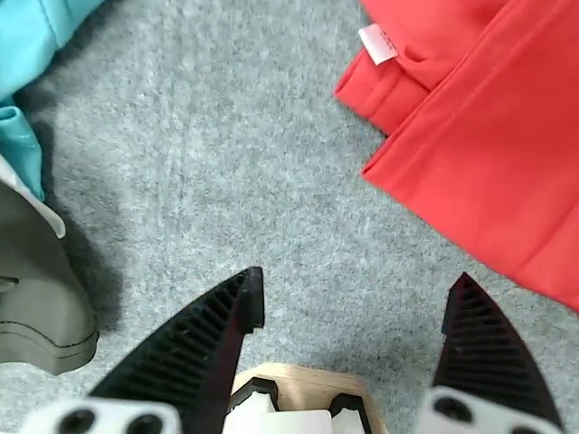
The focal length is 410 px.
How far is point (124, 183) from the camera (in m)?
0.20
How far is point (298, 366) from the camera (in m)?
0.24
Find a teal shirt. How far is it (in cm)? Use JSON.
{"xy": [35, 35], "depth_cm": 15.1}
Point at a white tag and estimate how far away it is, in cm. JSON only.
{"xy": [378, 43], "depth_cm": 16.7}
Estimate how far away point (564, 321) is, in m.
0.23
